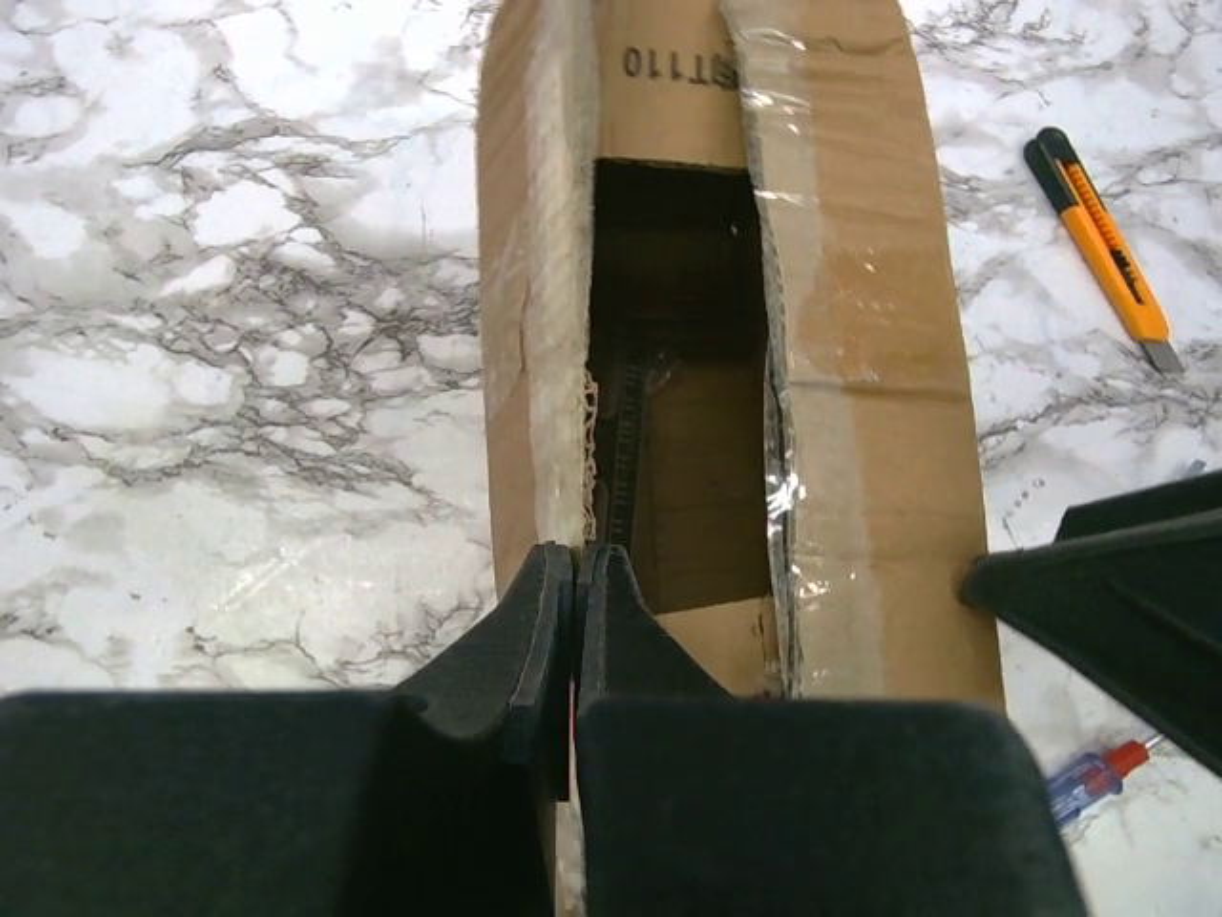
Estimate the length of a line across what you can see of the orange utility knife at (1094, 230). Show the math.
Real span ~ 18.1 cm
Endpoints: (1038, 135), (1178, 371)
Span in the image = sqrt((1178 - 1038)**2 + (371 - 135)**2) = 274 px
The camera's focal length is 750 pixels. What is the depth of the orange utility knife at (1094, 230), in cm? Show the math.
Distance from the camera = focal length * real span / span in the image = 750 * 18.1 / 274 = 49.5 cm
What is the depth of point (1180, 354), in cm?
49.0
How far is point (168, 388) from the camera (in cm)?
40.2
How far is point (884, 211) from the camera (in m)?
0.231
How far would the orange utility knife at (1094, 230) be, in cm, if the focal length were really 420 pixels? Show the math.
Distance from the camera = focal length * real span / span in the image = 420 * 18.1 / 274 = 27.7 cm
